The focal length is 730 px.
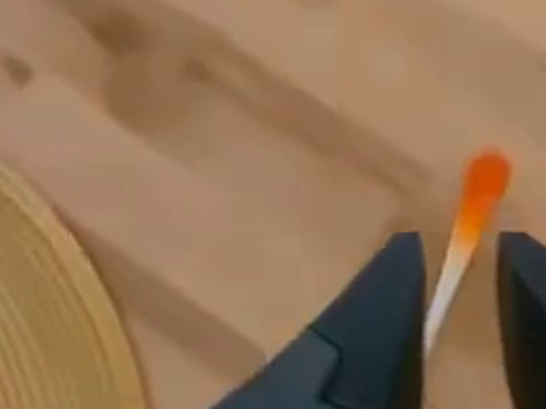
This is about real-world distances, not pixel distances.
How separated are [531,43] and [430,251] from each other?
0.102m

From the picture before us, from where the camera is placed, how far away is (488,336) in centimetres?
29.3

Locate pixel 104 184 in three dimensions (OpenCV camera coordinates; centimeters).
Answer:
(-7.1, -1.0, 33.5)

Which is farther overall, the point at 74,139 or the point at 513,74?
the point at 74,139

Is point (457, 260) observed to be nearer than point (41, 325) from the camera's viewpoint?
Yes

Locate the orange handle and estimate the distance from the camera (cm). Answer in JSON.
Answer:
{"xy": [471, 206], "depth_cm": 30.1}

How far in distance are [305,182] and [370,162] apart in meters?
0.029

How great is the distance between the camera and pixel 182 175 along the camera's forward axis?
0.329 m

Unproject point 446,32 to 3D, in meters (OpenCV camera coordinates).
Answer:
(0.077, -0.077, 0.314)

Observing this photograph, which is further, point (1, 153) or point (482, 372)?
point (1, 153)

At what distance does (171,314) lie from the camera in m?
0.321

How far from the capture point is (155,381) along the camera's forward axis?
318mm

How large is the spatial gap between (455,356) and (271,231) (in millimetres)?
93

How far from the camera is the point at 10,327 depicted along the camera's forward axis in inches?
13.04

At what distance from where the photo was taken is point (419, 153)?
1.013 ft

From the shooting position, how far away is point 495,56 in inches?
12.12

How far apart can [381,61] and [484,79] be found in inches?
1.82

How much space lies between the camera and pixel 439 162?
0.307 metres
